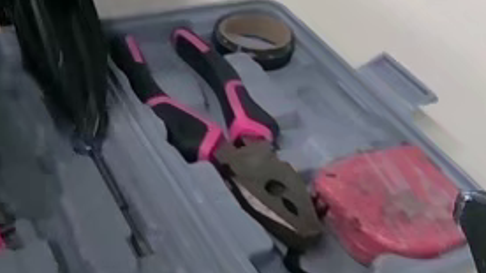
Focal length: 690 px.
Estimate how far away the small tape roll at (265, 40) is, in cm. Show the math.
Physical size ≈ 4.3 cm
Edge pixels: (217, 22), (293, 51)
Size in pixels = sqrt((293 - 217)^2 + (51 - 22)^2) = 81 px
Distance from the camera = focal length * physical size / size in pixels = 690 * 4.3 / 81 = 36.6 cm
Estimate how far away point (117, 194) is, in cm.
27.3
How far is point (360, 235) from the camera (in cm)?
26.1
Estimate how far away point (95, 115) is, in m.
0.289
